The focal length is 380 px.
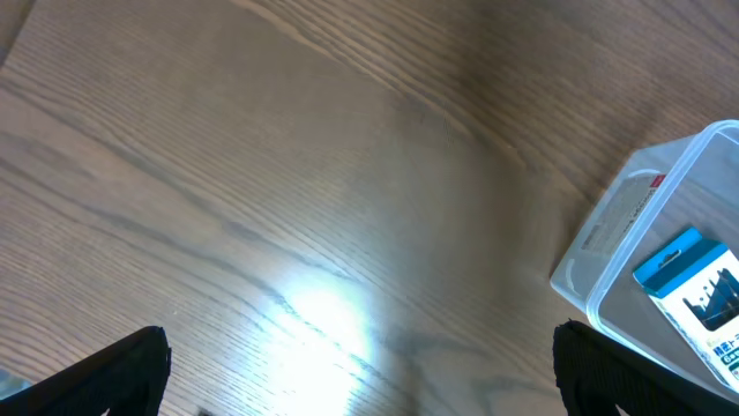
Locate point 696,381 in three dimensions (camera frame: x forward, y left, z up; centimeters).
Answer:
(37.5, -32.8, -17.4)

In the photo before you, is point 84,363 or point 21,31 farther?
point 21,31

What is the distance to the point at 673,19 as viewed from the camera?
0.363 metres

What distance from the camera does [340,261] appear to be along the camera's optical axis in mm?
378

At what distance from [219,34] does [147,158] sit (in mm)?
146

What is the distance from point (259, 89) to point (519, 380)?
39.4 centimetres

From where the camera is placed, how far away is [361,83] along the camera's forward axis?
371mm

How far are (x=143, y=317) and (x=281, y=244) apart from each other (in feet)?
0.534

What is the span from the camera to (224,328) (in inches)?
15.05

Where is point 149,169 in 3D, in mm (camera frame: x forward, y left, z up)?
(378, 225, 40)

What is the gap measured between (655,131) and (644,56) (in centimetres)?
7.4

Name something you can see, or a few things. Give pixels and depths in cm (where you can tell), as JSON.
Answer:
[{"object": "box", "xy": [699, 283], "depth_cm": 34.9}, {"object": "container", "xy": [646, 231]}]

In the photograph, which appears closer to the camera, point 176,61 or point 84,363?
point 84,363

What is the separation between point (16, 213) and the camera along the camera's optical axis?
382 millimetres

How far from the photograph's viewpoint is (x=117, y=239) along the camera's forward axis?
38.1cm

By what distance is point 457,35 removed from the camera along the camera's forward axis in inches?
14.49

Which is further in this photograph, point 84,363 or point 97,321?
point 97,321

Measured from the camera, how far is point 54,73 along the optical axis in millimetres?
376
